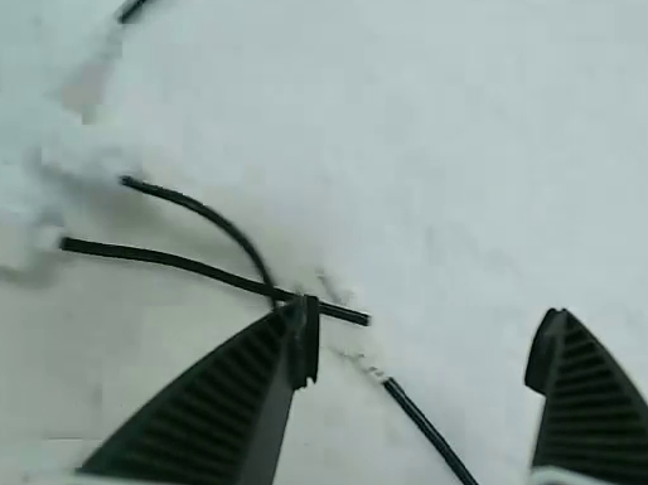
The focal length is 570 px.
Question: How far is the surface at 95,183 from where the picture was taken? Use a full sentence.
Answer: The surface at 95,183 lies at roughly 24.7 centimeters from the camera.

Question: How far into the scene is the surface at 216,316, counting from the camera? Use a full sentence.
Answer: Relative to the camera, the surface at 216,316 sits at a depth of 25.4 centimeters.

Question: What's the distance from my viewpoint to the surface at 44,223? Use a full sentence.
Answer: The depth of the surface at 44,223 is 24.8 centimeters.

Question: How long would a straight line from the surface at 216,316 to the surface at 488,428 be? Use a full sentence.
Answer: The Euclidean distance from the surface at 216,316 to the surface at 488,428 measures 12.6 centimeters.

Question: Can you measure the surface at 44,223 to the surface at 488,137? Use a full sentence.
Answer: The surface at 44,223 and the surface at 488,137 sit about 18.7 centimeters from each other.

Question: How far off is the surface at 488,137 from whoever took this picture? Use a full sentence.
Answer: Along the camera's viewing axis, the surface at 488,137 is 21.7 centimeters out.

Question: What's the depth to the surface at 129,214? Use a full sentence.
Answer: The surface at 129,214 appears at a camera distance of 25.0 centimeters.

